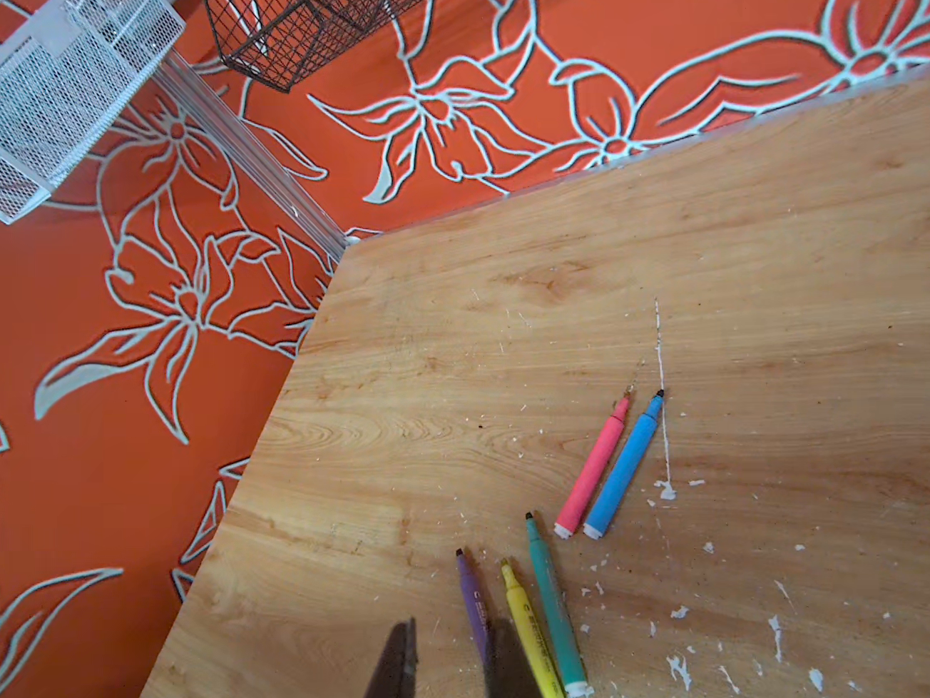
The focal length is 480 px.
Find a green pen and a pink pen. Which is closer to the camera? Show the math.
Green pen: at (555, 609), depth: about 34.5 cm
Pink pen: at (592, 461), depth: about 38.3 cm
Depths: 34.5 < 38.3
Answer: green pen
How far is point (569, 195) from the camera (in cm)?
58.2
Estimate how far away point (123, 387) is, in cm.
60.9
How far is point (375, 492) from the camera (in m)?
0.516
